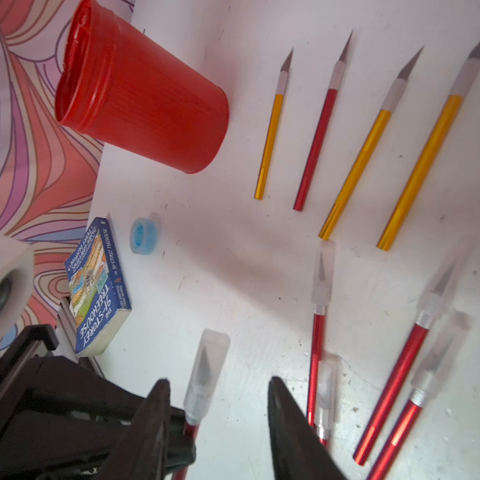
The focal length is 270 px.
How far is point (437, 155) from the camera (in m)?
0.17
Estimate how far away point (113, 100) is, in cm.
23.2
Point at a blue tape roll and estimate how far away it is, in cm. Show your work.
Location: (145, 234)
Opposite edges: (142, 254), (146, 218)
Size in the image = √((146 - 142)² + (254 - 218)²) = 36 px
Real size ≈ 5.0 cm
Depth = focal length · real size / size in the image = 270 · 5.0 / 36 = 37.5 cm
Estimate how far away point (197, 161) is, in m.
0.32
